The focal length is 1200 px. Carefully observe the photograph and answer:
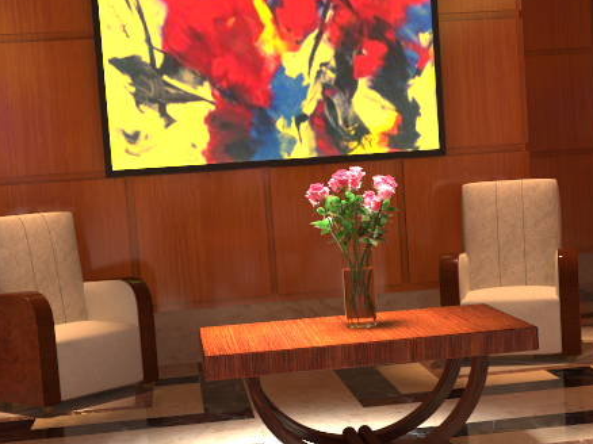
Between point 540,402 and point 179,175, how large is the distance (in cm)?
269

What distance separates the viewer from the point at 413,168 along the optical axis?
720 centimetres

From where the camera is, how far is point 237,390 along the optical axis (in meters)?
6.19

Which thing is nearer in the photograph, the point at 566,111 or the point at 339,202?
the point at 339,202

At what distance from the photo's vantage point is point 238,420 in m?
5.47

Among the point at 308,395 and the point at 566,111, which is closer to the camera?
the point at 308,395

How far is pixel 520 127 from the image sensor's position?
7253 millimetres

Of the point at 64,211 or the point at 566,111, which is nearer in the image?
the point at 64,211

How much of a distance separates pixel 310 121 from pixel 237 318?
1251mm

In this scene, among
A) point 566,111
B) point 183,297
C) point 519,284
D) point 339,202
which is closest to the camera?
point 339,202

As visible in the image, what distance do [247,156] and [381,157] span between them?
791 mm

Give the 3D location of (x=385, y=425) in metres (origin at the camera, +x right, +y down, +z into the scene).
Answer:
(0.38, 0.88, 5.14)

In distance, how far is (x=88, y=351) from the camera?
6.09 m

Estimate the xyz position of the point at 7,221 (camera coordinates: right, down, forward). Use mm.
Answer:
(-1500, -1, 6341)

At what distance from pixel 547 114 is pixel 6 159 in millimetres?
4489

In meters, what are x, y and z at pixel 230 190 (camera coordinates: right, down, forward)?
(-0.38, -0.18, 7.09)

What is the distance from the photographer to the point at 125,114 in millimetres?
6944

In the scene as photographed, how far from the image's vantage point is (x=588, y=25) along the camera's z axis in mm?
9509

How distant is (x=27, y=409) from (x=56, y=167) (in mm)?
1536

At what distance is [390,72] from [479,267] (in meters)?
1.29

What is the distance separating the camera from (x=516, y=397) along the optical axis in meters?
5.51

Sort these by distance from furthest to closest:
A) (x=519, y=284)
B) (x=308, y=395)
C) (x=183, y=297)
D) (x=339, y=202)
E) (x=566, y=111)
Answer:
(x=566, y=111) > (x=183, y=297) > (x=519, y=284) > (x=308, y=395) > (x=339, y=202)

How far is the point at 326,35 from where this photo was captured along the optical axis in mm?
7044
